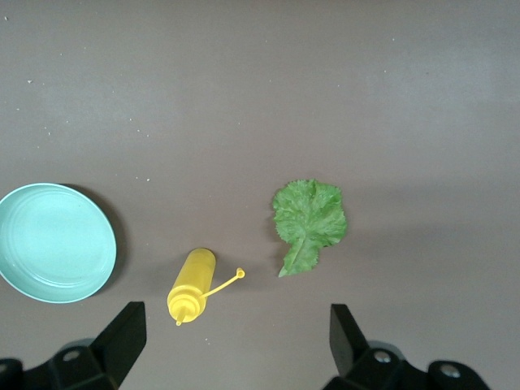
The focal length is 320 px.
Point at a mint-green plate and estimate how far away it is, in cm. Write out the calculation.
Location: (57, 236)
Edges: (58, 184), (58, 302)
Size in the image = 302 - 184 = 118 px
Actual size ≈ 19.5 cm
Distance from the camera = focal length × actual size / size in the image = 320 × 19.5 / 118 = 52.9 cm
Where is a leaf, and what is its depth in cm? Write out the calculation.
Location: (309, 215)
Edges: (306, 181), (314, 266)
Size in the image = √((314 - 306)² + (266 - 181)²) = 85 px
Actual size ≈ 14.0 cm
Distance from the camera = focal length × actual size / size in the image = 320 × 14.0 / 85 = 52.7 cm
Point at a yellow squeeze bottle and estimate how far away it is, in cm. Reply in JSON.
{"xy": [190, 292], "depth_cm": 38.3}
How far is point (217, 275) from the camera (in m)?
0.529
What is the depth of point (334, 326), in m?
0.140
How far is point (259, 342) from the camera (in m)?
0.554
